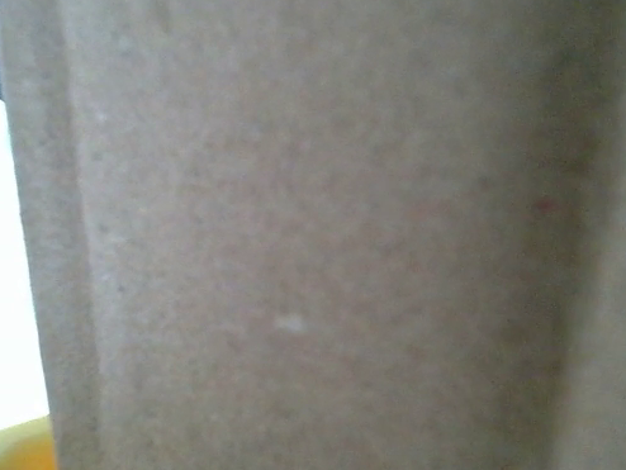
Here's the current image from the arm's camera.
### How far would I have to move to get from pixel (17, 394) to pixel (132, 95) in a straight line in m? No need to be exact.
0.36 m.

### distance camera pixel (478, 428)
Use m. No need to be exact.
0.05 m.

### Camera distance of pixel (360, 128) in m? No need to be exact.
0.04 m.

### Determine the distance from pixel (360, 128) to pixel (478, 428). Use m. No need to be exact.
0.03 m.

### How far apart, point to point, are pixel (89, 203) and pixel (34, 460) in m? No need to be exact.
0.04 m.

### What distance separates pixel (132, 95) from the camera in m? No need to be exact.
0.04 m.

